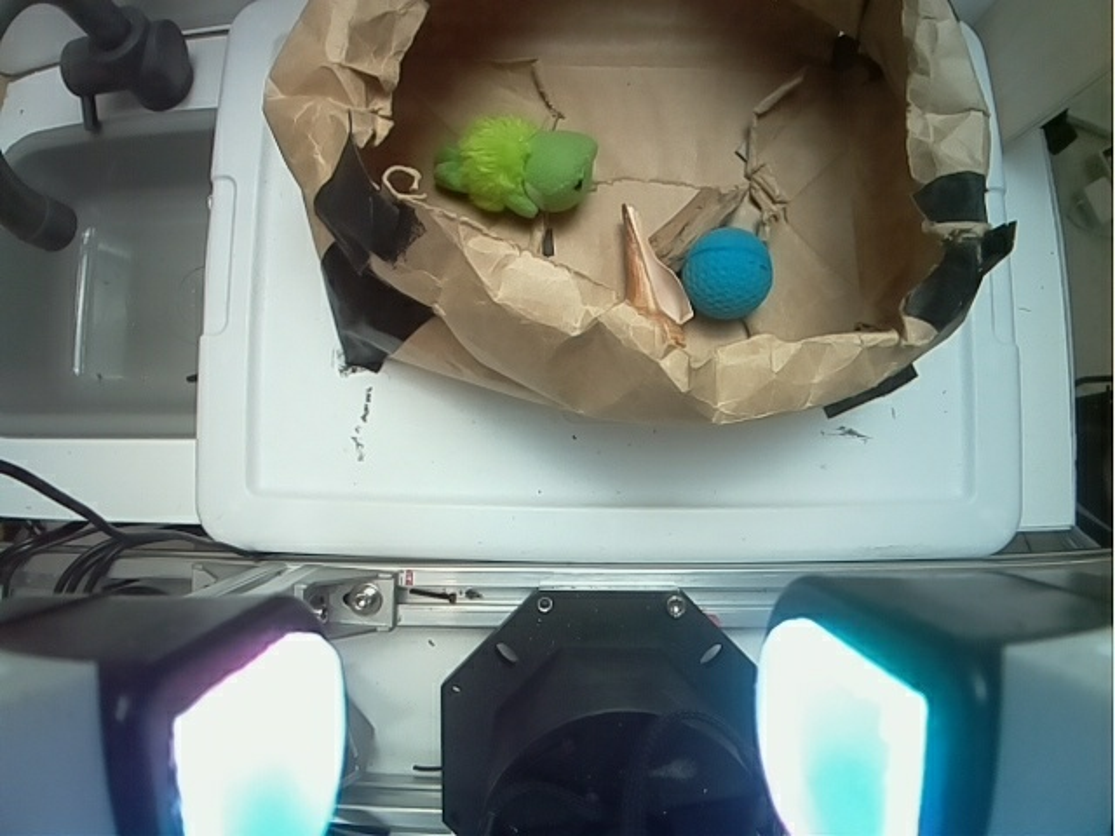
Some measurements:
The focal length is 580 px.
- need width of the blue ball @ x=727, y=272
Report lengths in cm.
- 4 cm
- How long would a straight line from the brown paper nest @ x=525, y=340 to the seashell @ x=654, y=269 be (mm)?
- 117 mm
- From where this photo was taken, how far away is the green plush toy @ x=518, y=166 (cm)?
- 25 cm
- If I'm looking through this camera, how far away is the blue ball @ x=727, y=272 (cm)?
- 25 cm
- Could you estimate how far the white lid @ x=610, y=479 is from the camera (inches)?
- 11 in
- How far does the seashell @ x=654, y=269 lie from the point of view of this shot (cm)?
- 27 cm
